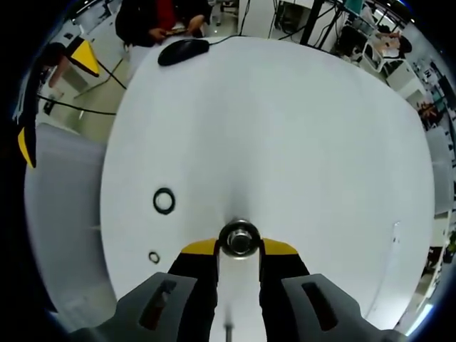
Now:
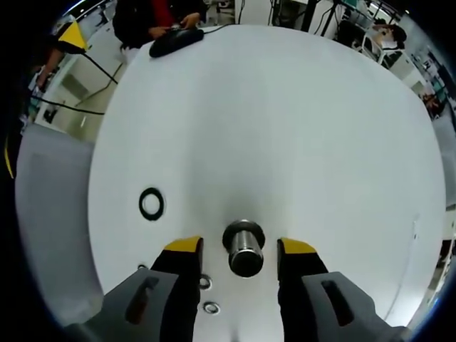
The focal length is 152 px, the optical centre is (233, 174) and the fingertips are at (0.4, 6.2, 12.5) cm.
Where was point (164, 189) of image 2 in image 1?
[175, 188]
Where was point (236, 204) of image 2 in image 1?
[235, 204]
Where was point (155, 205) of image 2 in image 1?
[167, 202]
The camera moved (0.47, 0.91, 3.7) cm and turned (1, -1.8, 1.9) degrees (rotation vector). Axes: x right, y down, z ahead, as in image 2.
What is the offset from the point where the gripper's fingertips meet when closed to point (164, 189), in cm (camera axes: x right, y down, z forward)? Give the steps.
In image 1: (175, 188)
Lens distortion: too large to triangulate
Depth ≈ 14.3 cm
Right of the camera ≈ -7.0 cm
Down from the camera ≈ 1.5 cm
Offset = (right, down, depth) - fingertips = (-7.0, 1.5, 14.3) - (0.4, 6.2, 12.5) = (-7.4, -4.7, 1.8) cm
Between the fingers? no
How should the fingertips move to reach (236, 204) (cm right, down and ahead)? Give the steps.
In image 1: (235, 204)
Lens distortion: small
Corrected for the turn = (235, 204) rotated by (-1, 1.8, -1.9) degrees = (241, 207)
Parallax in x = 241 - 236 = 5 px, too small to triangulate
Depth ≈ 13.7 cm
Right of the camera = (x - centre x) * depth / focal length = (236 - 233) * 13.7 / 152 = 0.3 cm
Down from the camera = (y - centre y) * depth / focal length = (204 - 174) * 13.7 / 152 = 2.7 cm
Offset = (right, down, depth) - fingertips = (0.3, 2.7, 13.7) - (0.4, 6.2, 12.5) = (-0.1, -3.5, 1.2) cm
Between the fingers? no
